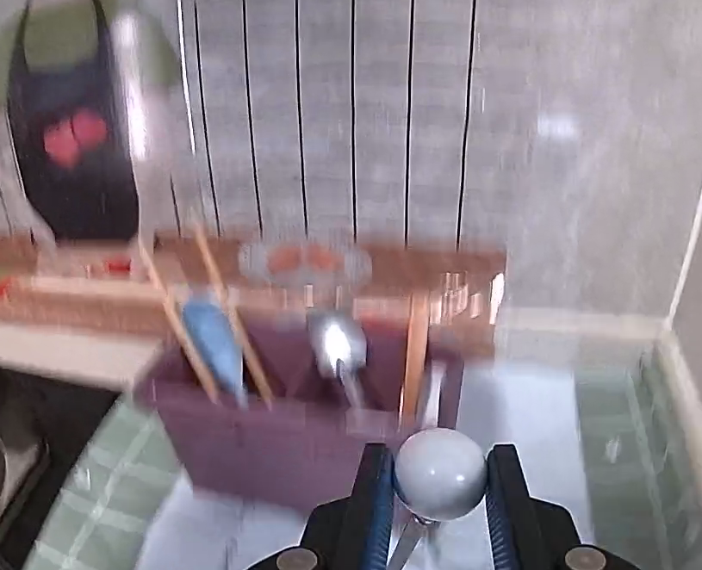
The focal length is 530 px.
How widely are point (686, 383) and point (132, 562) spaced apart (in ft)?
1.377

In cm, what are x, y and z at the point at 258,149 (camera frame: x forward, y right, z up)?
(40.0, -7.3, 10.5)

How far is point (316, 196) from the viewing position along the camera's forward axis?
0.410 meters

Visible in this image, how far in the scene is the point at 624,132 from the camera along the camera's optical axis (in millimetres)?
327

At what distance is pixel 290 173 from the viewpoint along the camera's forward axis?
405 millimetres

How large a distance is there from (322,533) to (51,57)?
0.479m

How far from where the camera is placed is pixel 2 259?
1.751 ft

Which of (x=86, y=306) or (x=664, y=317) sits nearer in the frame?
(x=664, y=317)

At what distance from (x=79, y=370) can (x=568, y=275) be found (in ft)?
1.518

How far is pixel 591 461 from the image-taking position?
13.55 inches

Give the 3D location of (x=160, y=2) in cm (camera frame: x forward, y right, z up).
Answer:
(35.1, -15.5, 21.8)

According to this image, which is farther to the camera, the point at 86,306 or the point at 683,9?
the point at 86,306

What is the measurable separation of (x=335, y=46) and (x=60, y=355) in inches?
16.11

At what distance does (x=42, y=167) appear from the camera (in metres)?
0.456

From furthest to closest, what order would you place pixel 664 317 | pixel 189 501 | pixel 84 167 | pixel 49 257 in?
pixel 49 257
pixel 84 167
pixel 664 317
pixel 189 501

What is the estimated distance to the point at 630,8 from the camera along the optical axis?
281 millimetres

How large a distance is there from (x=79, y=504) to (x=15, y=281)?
329 mm

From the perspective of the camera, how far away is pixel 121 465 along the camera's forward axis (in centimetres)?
36.9

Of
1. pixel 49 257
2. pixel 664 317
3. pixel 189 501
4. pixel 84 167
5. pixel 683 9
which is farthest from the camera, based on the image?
pixel 49 257

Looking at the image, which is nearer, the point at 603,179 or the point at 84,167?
the point at 603,179

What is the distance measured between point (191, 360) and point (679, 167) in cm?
36.9

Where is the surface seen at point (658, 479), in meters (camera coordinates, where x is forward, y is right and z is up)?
(0.308, 0.212, -0.136)

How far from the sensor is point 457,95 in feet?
1.131
